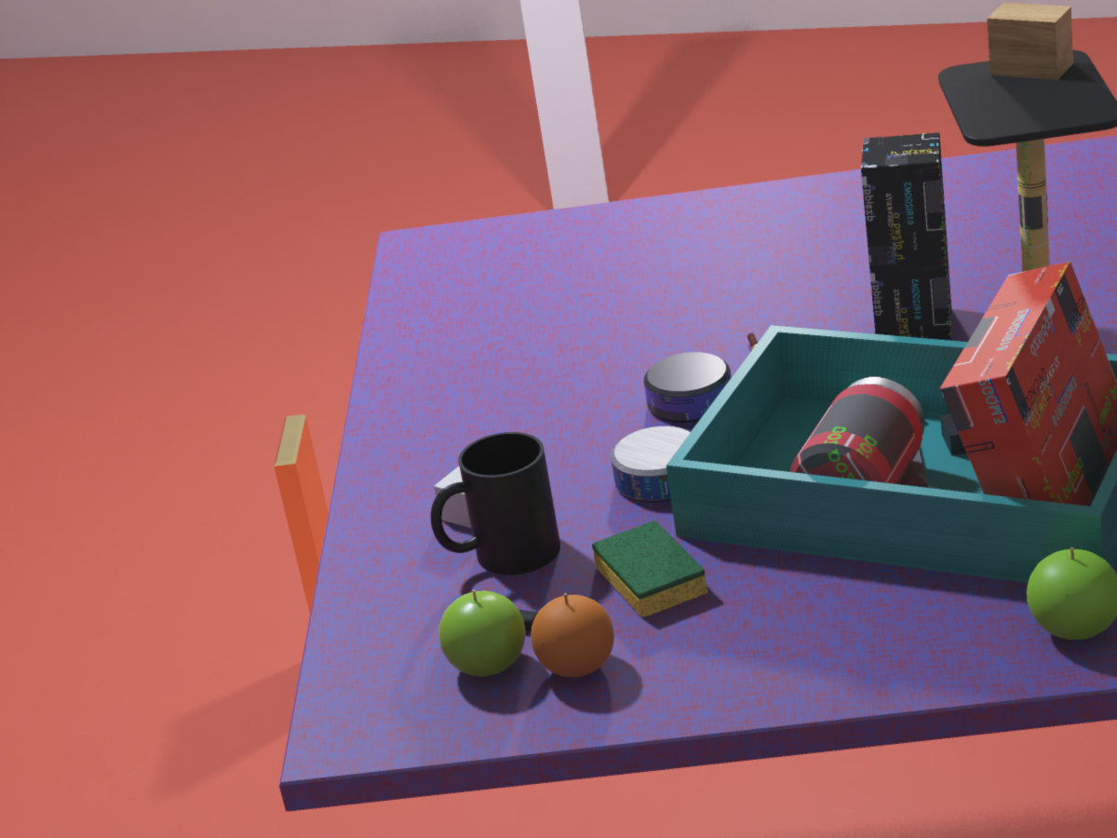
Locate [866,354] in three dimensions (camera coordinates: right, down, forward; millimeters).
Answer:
(290, -61, 2121)

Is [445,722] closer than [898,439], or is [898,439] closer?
[445,722]

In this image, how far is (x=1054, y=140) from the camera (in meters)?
4.74

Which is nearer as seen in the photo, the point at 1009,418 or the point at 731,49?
the point at 1009,418

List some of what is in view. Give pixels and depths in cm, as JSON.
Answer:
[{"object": "mug", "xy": [504, 505], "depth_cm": 195.3}, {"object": "sponge", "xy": [650, 568], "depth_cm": 192.0}]

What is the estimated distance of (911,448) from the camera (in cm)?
197.5

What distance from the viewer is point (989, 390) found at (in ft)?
5.96

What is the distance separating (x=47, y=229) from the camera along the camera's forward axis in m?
5.12

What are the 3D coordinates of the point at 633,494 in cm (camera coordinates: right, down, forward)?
(6.9, 6.9, 206.0)

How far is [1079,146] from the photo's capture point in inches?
102.14

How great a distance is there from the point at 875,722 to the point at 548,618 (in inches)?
10.79

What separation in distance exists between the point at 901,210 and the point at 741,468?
37.8 centimetres

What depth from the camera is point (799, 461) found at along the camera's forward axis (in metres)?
1.94

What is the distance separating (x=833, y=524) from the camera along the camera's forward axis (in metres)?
1.92

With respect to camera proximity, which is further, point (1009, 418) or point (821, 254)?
point (821, 254)

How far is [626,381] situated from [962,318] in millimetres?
346

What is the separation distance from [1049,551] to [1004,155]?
87.6cm

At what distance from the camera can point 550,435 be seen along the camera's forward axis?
2.19 meters
